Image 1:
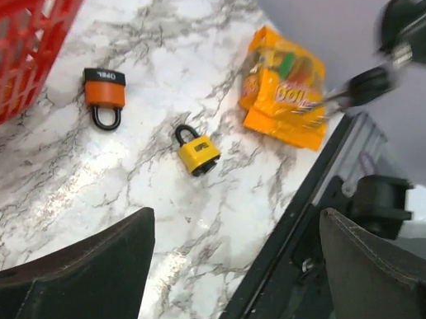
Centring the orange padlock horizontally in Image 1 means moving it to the right.
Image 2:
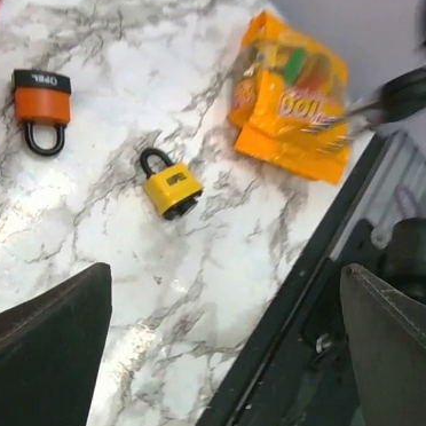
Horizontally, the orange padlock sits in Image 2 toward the left.
